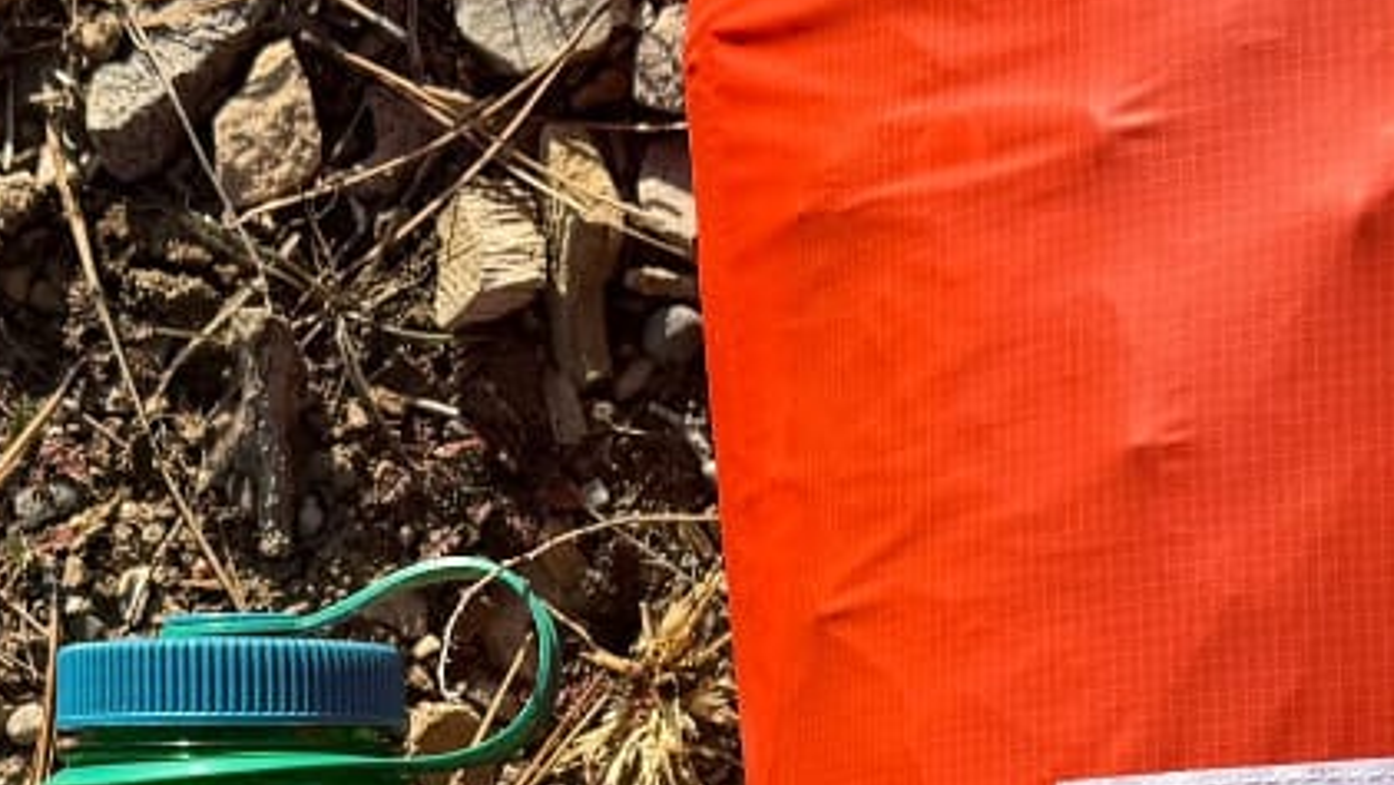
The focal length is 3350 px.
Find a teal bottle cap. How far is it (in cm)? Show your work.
Pixel: (230, 677)
Endpoints: (57, 677), (402, 677)
Size in the image = 402 − 57 = 345 px
Actual size ≈ 6.6 cm
Distance = focal length × actual size / size in the image = 3350 × 6.6 / 345 = 64.1 cm
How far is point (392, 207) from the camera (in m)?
0.733
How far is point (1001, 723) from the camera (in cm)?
57.4
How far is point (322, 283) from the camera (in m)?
0.730
